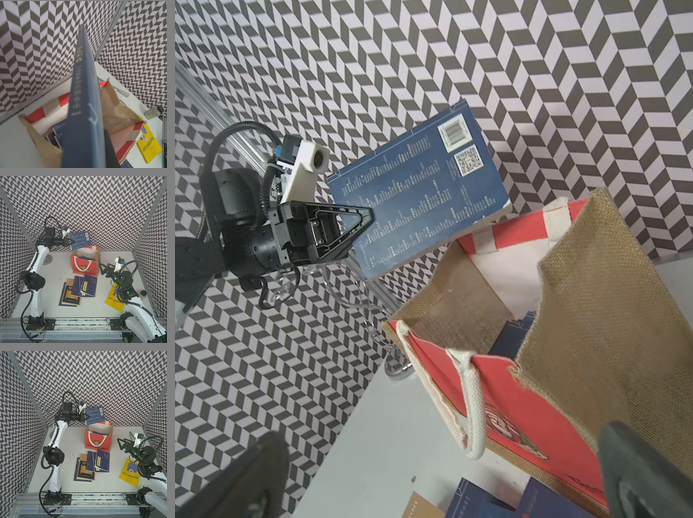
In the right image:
Query: How far from the tips of my gripper is the navy book near (422, 203)?
[a] 14.5 cm [b] 28.7 cm [c] 56.8 cm
Result: [b] 28.7 cm
